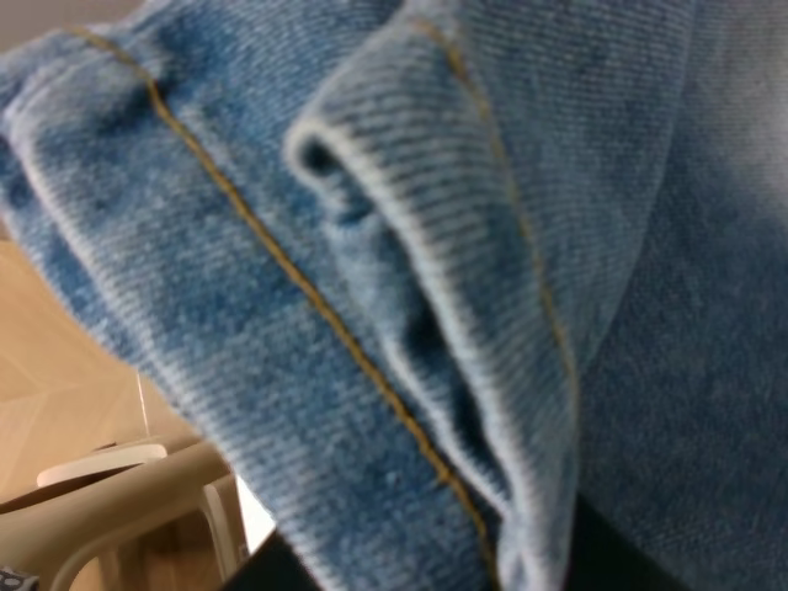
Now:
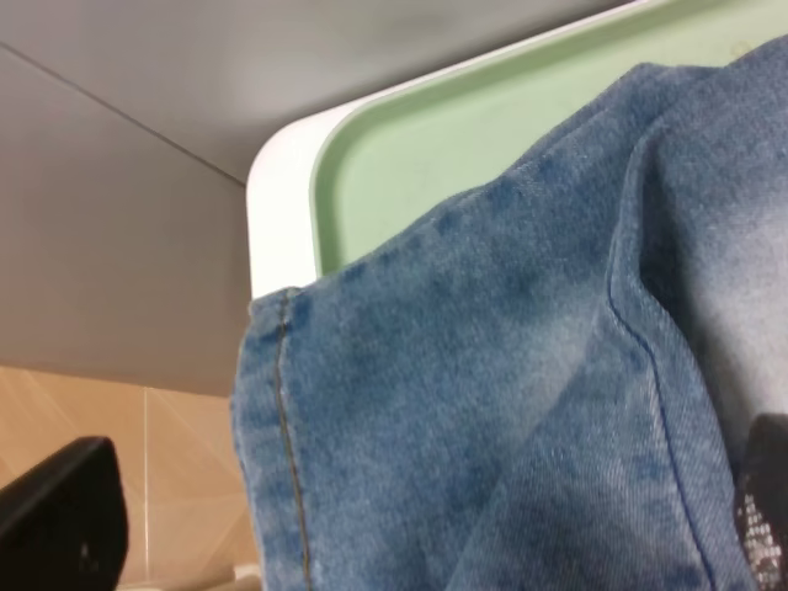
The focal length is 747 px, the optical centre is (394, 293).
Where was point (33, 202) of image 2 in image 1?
out of view
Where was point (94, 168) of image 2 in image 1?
out of view
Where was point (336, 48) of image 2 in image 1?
out of view
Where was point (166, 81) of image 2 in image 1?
out of view
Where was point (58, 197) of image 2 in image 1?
out of view
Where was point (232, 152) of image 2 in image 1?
out of view
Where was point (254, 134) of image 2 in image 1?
out of view
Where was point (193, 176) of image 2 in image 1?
out of view
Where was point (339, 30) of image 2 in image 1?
out of view
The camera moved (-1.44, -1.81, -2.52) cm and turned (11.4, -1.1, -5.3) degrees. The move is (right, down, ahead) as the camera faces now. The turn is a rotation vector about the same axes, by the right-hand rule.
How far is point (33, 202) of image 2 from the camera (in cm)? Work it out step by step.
In image 1: out of view, so can't triangulate
Depth ~ 37.9 cm
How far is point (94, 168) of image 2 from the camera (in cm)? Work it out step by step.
In image 1: out of view, so can't triangulate
Depth ~ 35.7 cm
